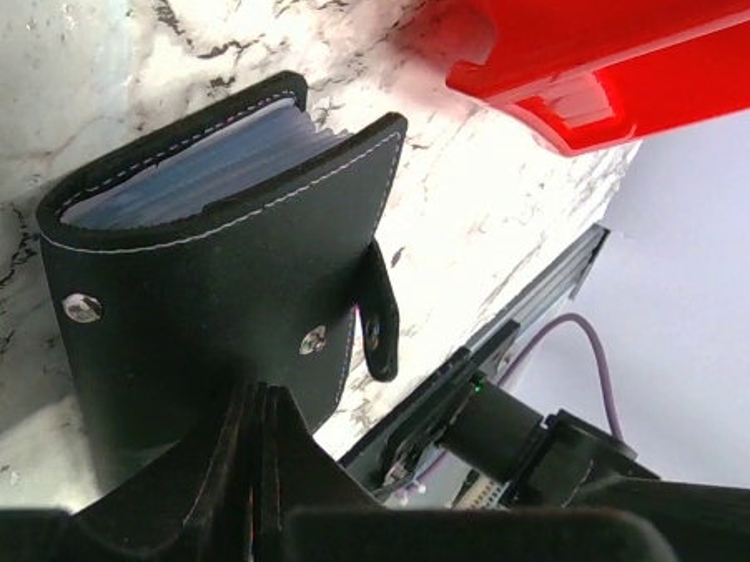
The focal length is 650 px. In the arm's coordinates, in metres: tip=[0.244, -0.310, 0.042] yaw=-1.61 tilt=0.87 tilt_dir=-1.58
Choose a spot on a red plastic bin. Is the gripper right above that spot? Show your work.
Red plastic bin: pixel (636, 25)
Spot straight below the gripper: (170, 338)
Offset right in the picture ~ 0.083 m
Offset up in the picture ~ 0.066 m
Picture right, in the arm's axes = (cos(yaw), sin(yaw)) = (cos(-1.61), sin(-1.61)) = (-0.039, -0.999)
Picture up, in the arm's axes = (-sin(yaw), cos(yaw)) = (0.999, -0.039)
Move = offset right * picture right + offset up * picture up = 0.083 * (-0.039, -0.999) + 0.066 * (0.999, -0.039) = (0.063, -0.085) m
Target = tip + move = (0.244, -0.310) + (0.063, -0.085) = (0.307, -0.395) m
Length of the move = sqrt(0.063**2 + (-0.085)**2) = 0.106 m
Lined up (within 0.02 m)? 0.106 >= 0.02, so no
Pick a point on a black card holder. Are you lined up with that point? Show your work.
Black card holder: pixel (243, 291)
Spot straight below the gripper: (170, 338)
Offset right in the picture ~ 0.001 m
Offset up in the picture ~ 0.034 m
Picture right, in the arm's axes = (cos(yaw), sin(yaw)) = (cos(-1.61), sin(-1.61)) = (-0.039, -0.999)
Picture up, in the arm's axes = (-sin(yaw), cos(yaw)) = (0.999, -0.039)
Move = offset right * picture right + offset up * picture up = 0.001 * (-0.039, -0.999) + 0.034 * (0.999, -0.039) = (0.034, -0.002) m
Target = tip + move = (0.244, -0.310) + (0.034, -0.002) = (0.278, -0.312) m
Length of the move = sqrt(0.034**2 + (-0.002)**2) = 0.034 m
Lined up (within 0.02 m)? 0.034 >= 0.02, so no
